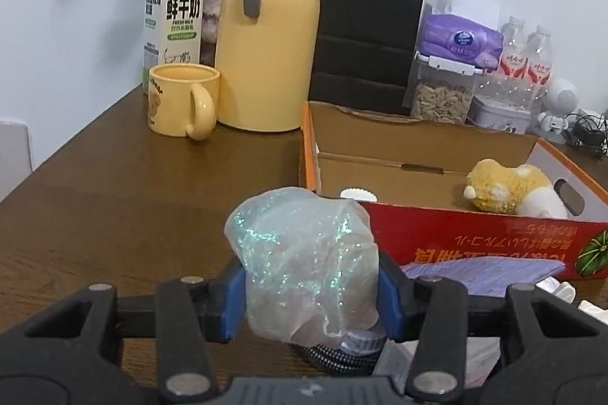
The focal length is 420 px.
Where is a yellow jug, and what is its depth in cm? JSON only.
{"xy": [270, 2], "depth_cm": 50.2}
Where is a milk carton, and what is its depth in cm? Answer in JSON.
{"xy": [173, 5], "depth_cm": 57.4}
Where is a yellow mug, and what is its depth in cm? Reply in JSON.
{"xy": [182, 91], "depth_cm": 49.6}
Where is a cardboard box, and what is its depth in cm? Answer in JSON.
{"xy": [415, 163], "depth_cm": 53.4}
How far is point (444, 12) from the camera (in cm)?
69.0
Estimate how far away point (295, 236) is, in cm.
13.1
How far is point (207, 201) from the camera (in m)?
0.400
